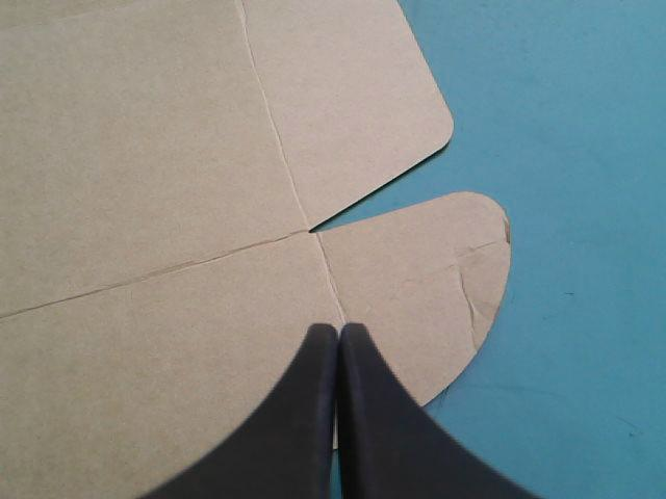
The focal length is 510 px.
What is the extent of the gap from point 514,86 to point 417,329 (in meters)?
0.16

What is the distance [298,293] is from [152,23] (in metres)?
0.20

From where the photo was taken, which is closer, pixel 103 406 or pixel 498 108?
pixel 103 406

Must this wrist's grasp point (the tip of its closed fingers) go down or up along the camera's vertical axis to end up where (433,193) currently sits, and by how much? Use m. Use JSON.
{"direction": "up", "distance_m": 0.049}

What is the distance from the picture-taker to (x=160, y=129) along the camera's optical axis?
0.28 m

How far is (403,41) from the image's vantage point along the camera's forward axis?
31.8cm

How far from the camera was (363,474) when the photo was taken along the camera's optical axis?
6.4cm

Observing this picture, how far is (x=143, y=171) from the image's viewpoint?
10.75 inches

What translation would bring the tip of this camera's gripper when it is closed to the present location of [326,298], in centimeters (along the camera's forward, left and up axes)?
(12.2, 0.4, -0.3)

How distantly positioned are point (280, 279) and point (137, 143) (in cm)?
11.2

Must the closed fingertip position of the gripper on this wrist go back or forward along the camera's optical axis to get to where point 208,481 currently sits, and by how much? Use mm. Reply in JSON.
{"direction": "back", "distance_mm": 61}

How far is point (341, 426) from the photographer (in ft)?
0.33

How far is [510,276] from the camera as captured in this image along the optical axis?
25.0 centimetres

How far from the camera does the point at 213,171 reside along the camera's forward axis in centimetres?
27.4

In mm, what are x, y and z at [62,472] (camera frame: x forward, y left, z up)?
(211, 110, -101)

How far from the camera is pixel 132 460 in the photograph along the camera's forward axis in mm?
213

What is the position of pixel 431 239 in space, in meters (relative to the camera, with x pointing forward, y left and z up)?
(0.257, -0.050, -0.007)

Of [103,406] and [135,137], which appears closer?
[103,406]

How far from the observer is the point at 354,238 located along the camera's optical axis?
0.845 ft

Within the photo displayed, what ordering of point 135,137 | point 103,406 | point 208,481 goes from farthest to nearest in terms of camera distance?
point 135,137 → point 103,406 → point 208,481

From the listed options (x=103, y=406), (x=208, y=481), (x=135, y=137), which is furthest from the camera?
(x=135, y=137)

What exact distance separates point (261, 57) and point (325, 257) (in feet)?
0.44

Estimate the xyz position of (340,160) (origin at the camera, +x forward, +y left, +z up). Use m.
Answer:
(0.278, -0.005, 0.035)

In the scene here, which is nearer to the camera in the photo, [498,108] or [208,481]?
[208,481]

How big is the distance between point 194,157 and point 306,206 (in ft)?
0.22

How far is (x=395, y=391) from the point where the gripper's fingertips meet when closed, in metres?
0.04

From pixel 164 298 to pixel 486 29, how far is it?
24.9 centimetres
